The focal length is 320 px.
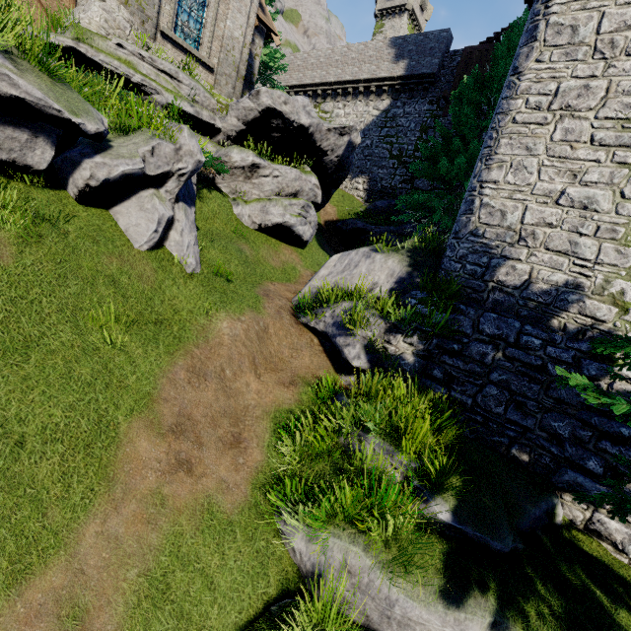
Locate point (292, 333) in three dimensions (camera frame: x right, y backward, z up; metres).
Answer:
(-0.60, -8.20, -0.47)

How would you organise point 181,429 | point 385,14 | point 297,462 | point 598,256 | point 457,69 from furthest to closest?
point 385,14
point 457,69
point 598,256
point 297,462
point 181,429

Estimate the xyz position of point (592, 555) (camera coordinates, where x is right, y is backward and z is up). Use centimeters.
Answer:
(451, -514, -391)

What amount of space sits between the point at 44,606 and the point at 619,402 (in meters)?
6.41

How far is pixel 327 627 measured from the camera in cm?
382

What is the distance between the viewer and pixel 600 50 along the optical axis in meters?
6.02

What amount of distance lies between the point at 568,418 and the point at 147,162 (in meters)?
9.58

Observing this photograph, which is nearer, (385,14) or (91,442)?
(91,442)

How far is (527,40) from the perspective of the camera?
679 cm

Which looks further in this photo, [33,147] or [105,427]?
[33,147]

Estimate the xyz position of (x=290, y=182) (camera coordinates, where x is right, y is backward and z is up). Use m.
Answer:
(-1.02, -12.80, 5.38)

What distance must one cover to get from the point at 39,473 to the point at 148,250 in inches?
174

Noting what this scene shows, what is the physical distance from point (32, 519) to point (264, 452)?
3.08 metres

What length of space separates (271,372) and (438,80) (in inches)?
903

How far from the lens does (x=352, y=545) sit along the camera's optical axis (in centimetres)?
432

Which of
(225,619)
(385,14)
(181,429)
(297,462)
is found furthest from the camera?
(385,14)

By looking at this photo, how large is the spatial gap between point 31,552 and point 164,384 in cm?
244

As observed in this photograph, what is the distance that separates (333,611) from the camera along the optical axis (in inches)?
151

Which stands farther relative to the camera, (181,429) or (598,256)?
(598,256)

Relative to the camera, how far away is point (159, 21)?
1231 centimetres

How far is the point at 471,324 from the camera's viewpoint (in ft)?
22.6

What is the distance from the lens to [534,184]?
21.8 ft

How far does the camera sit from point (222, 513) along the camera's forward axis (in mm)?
4582
